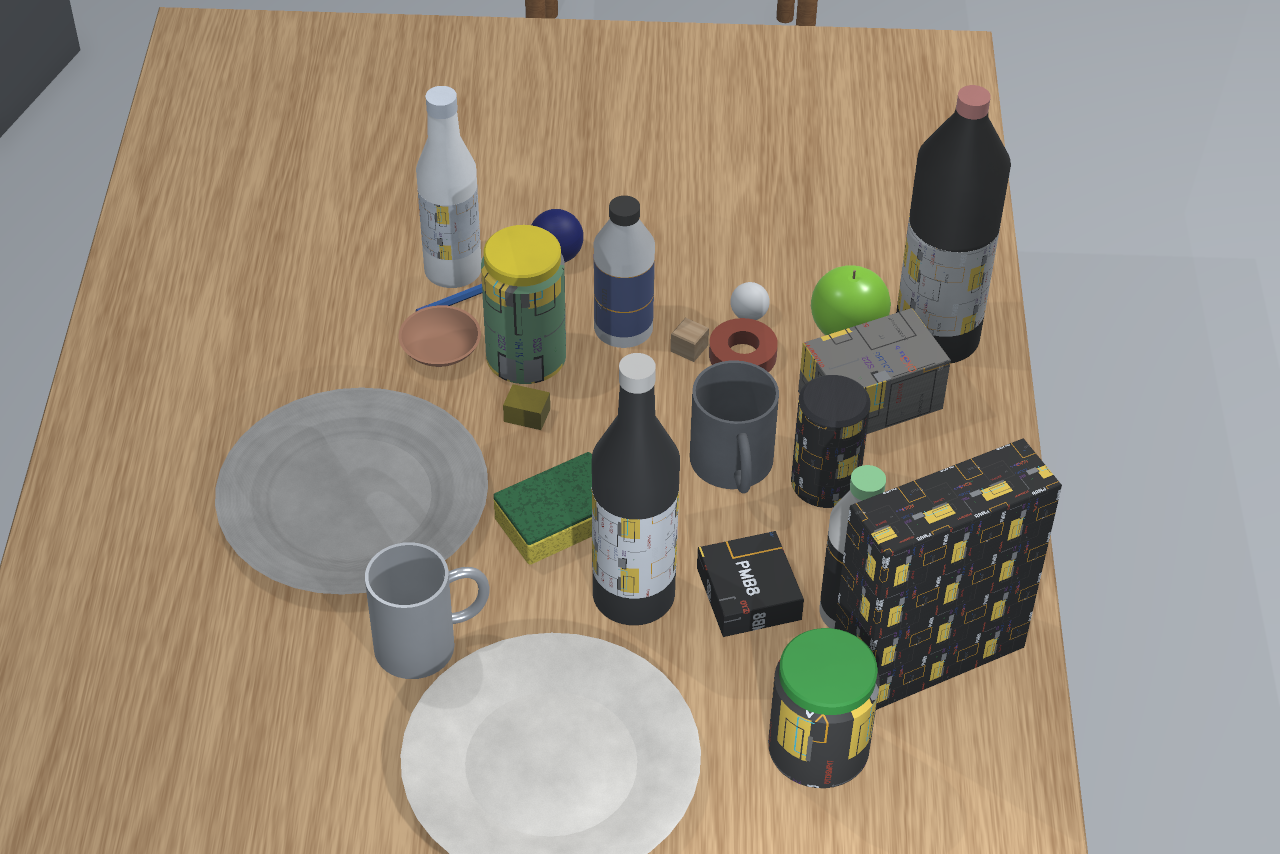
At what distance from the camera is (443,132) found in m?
2.19

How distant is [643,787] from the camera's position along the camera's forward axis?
1.91m

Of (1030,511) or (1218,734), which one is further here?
(1218,734)

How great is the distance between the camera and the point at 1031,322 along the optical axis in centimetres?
316.4

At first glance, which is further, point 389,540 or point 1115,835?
point 1115,835

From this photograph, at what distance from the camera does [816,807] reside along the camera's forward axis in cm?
191.1

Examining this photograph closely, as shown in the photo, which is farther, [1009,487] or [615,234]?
[615,234]

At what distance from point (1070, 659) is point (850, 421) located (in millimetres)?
852

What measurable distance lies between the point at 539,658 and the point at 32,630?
0.46 m

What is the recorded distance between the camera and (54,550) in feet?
6.85

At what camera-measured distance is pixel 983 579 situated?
6.255 feet

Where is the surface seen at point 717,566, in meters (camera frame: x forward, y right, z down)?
(2.044, 0.071, 0.127)

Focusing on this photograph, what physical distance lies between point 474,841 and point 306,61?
1.07 m

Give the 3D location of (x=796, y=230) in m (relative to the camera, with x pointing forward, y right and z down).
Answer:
(2.393, 0.167, -0.209)

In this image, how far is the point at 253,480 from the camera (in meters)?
2.13

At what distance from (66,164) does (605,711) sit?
174.5 centimetres

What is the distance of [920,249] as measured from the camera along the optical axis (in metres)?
2.17

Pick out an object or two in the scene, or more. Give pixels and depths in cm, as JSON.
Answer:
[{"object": "bottle", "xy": [624, 276], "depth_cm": 219.9}]
